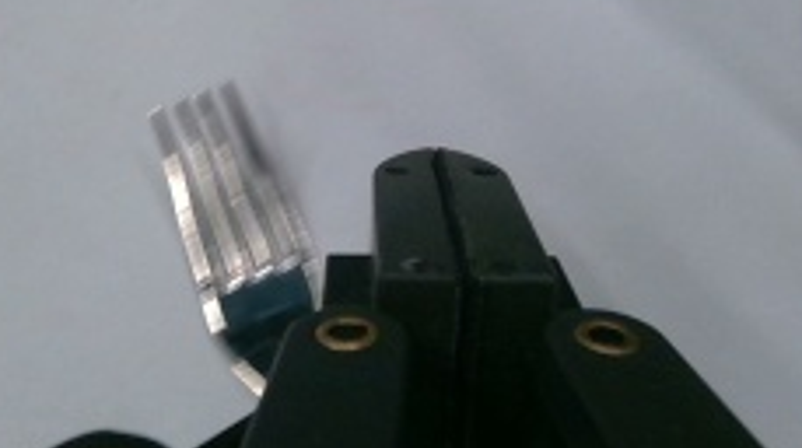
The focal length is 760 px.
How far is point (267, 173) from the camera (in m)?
0.18
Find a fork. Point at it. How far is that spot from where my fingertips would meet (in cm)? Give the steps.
Where the fingertips would meet: pixel (416, 198), depth ~ 11.2 cm
Fork: pixel (246, 239), depth ~ 16.9 cm
Ahead = object depth - fingertip depth = 16.9 - 11.2 = 5.7 cm
Right of the fingertips ~ -3.3 cm
Down from the fingertips ~ 1.3 cm
Distance = sqrt(ahead**2 + right**2 + down**2) = sqrt(5.7**2 + (-3.3)**2 + 1.3**2) = 6.7 cm
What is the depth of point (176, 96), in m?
0.19
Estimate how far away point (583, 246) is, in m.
0.16
